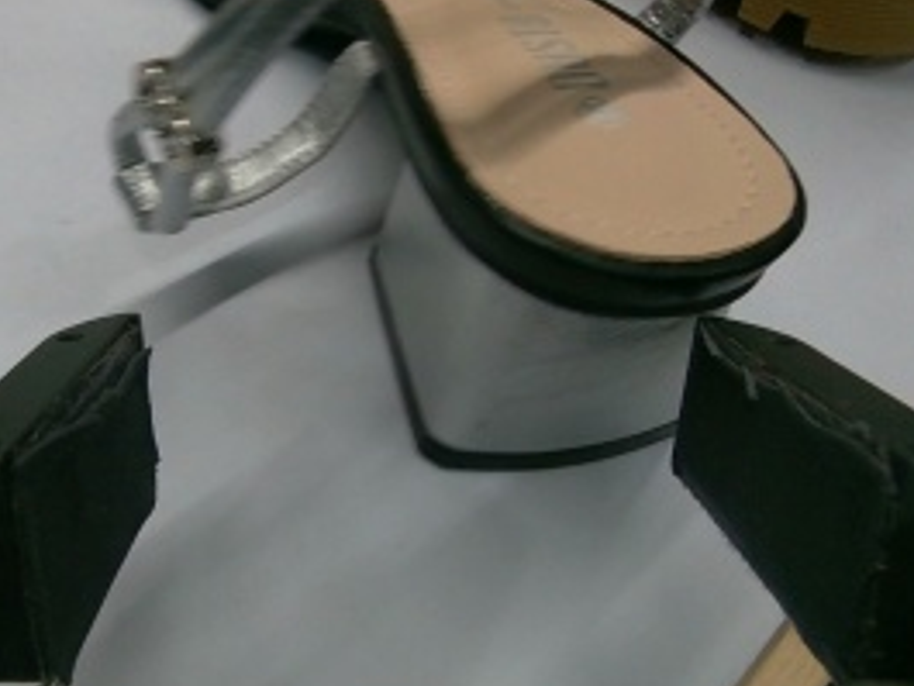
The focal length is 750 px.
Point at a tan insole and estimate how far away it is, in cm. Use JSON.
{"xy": [605, 143], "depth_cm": 10.8}
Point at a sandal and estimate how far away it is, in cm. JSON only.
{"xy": [598, 205], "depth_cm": 9.9}
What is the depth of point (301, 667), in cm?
10.9
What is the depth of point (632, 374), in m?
0.119
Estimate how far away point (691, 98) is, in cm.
11.8
